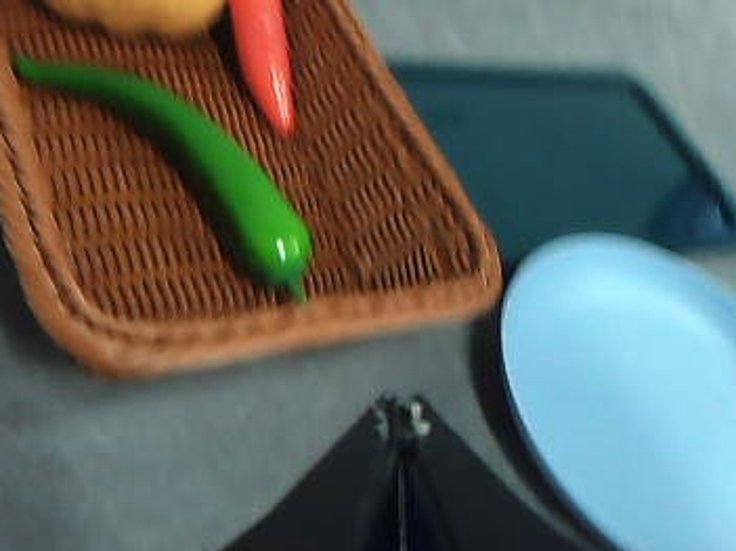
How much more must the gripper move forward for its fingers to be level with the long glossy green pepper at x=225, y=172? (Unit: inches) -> 10.7 inches
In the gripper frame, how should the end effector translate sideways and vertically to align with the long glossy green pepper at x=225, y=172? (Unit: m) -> left 0.075 metres and down 0.044 metres
